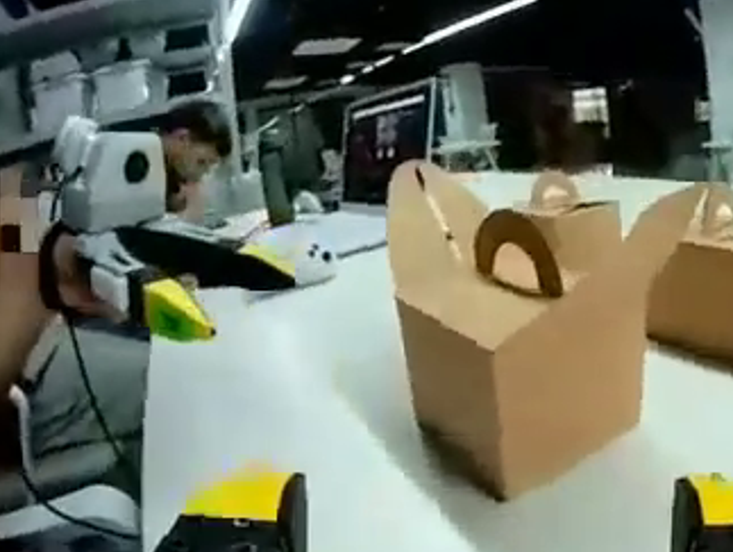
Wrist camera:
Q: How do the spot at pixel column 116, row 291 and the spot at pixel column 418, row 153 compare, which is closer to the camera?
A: the spot at pixel column 116, row 291
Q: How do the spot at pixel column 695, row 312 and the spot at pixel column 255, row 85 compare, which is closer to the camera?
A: the spot at pixel column 695, row 312
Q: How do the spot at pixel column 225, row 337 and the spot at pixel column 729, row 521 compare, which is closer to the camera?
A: the spot at pixel column 729, row 521
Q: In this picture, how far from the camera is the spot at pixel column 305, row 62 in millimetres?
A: 5548 millimetres
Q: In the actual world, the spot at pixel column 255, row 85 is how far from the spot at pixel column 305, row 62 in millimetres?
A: 695 millimetres
